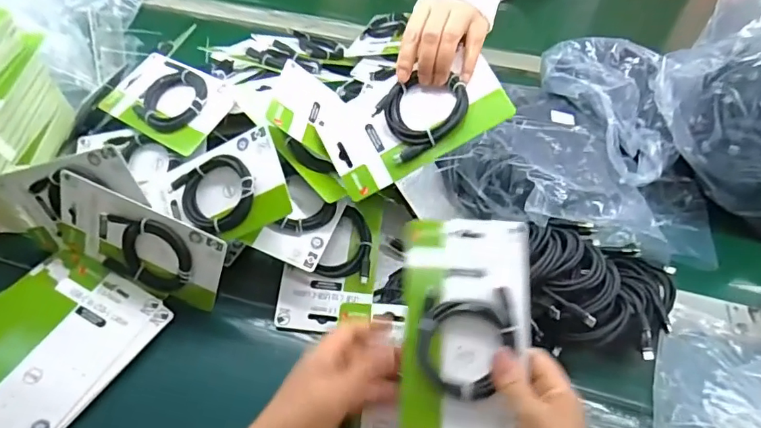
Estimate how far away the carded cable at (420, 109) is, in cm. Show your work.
Edges: (330, 159), (491, 68)
Real size: about 18.3 cm
Size in pixels = sqrt((491 - 330)^2 + (159 - 68)^2) = 185 px
Focal length: about 500 px
Depth = focal length * real size / size in pixels = 500 * 18.3 / 185 = 49.5 cm
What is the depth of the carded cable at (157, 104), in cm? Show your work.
Edges: (126, 75), (216, 127)
Real size: about 12.1 cm
Size in pixels = sqrt((216 - 126)^2 + (127 - 75)^2) = 104 px
Depth = focal length * real size / size in pixels = 500 * 12.1 / 104 = 58.2 cm
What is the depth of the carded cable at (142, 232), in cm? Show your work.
Edges: (59, 205), (220, 278)
Real size: about 18.3 cm
Size in pixels = sqrt((220 - 59)^2 + (278 - 205)^2) = 177 px
Depth = focal length * real size / size in pixels = 500 * 18.3 / 177 = 51.7 cm
